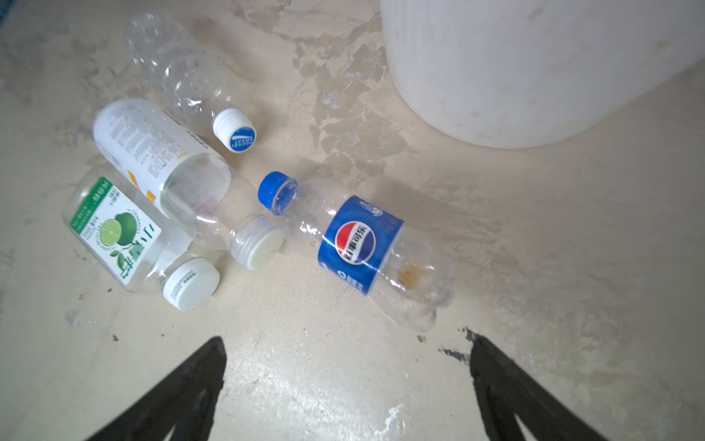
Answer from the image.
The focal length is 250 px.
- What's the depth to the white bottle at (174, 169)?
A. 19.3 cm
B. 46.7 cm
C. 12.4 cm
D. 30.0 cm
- A
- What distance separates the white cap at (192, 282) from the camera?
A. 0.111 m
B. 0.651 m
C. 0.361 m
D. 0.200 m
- D
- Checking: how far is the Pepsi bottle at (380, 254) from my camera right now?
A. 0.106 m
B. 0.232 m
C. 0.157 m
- C
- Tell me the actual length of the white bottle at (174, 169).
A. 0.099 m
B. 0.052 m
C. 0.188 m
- C
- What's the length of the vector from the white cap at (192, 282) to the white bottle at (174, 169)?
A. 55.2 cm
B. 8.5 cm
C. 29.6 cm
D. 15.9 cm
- B
